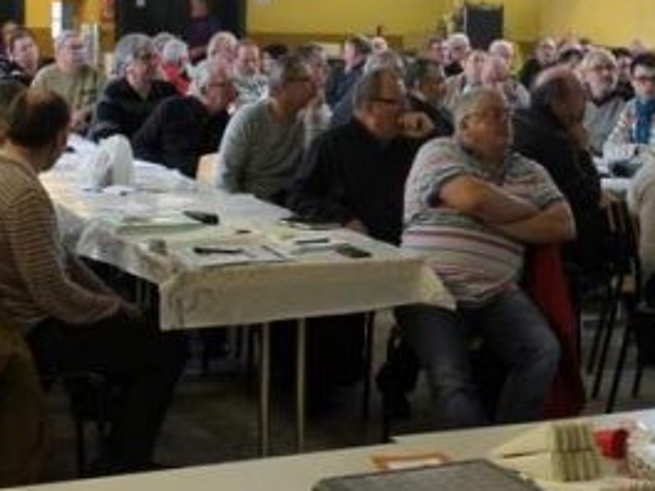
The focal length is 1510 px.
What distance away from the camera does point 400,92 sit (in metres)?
5.22

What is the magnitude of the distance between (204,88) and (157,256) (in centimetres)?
336

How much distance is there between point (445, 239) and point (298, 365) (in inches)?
22.7

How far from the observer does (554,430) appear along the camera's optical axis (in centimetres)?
238

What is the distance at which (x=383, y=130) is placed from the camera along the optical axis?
526 centimetres

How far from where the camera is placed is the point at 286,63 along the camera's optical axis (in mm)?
6150

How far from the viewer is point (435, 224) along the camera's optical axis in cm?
463

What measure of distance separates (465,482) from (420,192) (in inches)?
113

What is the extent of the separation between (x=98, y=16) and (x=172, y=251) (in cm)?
1105

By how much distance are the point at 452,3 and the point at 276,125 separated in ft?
35.2

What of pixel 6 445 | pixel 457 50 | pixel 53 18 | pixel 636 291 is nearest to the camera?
pixel 6 445

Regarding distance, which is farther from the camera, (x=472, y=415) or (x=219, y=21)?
(x=219, y=21)

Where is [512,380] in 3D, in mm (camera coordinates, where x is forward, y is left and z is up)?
(4515, -549, -403)

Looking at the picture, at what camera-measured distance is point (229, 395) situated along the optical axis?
5.71 metres

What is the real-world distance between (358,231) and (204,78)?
3.19 metres

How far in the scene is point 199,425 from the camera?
5.31 meters

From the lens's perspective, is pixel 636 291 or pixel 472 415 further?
pixel 636 291

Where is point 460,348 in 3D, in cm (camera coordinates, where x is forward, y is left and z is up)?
(449, -39, -30)

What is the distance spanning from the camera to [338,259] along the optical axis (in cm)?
437

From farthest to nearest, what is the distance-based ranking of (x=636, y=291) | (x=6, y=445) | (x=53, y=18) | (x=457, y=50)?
1. (x=53, y=18)
2. (x=457, y=50)
3. (x=636, y=291)
4. (x=6, y=445)

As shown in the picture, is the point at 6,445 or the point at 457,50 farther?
the point at 457,50

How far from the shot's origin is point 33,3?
1501cm

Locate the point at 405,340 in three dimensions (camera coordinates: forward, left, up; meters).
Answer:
(4.71, -0.24, -0.29)
